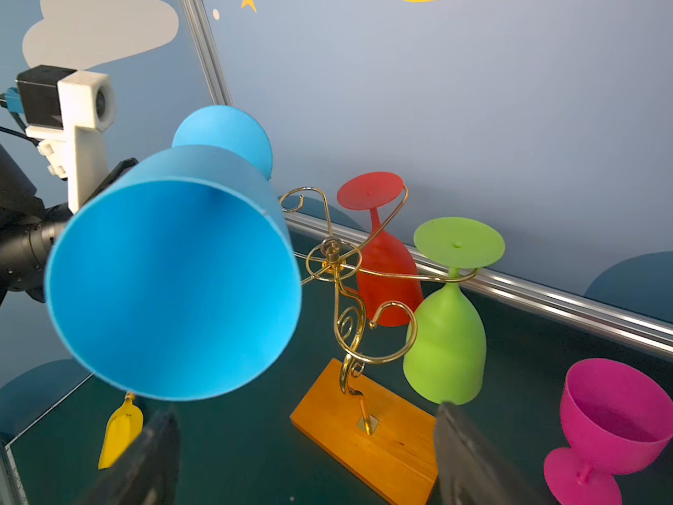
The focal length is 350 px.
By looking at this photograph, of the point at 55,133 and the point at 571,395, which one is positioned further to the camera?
the point at 571,395

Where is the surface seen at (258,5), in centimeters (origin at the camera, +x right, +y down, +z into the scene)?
(-16.0, -46.5, 66.8)

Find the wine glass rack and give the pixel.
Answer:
(369,440)

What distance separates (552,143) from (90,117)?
1.819 feet

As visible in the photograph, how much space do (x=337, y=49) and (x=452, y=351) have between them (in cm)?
51.5

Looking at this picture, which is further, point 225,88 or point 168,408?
point 225,88

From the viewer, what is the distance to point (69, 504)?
53.7cm

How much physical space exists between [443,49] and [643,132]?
0.26 meters

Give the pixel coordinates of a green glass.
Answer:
(446, 343)

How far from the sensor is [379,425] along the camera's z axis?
55.2 centimetres

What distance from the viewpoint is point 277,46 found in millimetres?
693

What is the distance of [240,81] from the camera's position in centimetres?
81.8

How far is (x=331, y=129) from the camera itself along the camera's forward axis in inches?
28.85

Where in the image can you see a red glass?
[383,261]

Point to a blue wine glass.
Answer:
(174, 287)

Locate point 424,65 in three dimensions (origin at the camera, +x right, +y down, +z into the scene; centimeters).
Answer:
(13.5, -27.5, 55.5)

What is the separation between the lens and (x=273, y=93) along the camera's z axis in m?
0.77

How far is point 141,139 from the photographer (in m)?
0.74

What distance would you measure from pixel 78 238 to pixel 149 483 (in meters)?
0.06

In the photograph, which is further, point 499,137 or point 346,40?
point 346,40

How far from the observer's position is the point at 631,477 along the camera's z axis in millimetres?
491

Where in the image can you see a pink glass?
(609,424)
